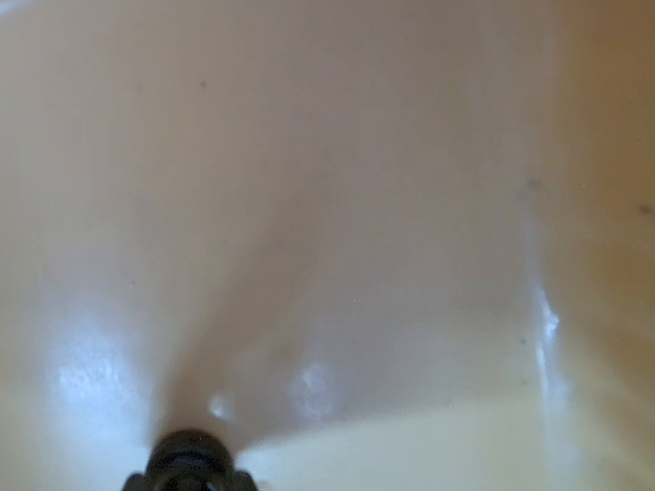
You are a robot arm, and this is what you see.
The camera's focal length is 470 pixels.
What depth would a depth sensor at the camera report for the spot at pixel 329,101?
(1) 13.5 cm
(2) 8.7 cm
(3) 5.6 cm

2

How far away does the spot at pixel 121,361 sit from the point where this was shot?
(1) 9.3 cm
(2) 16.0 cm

1

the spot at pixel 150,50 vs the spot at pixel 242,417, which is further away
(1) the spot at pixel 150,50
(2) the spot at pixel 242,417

2

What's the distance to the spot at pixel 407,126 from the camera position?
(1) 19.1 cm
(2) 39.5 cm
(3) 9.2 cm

3

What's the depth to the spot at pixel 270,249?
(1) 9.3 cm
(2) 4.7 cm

1

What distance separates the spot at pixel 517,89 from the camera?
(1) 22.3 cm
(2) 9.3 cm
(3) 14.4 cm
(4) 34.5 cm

2

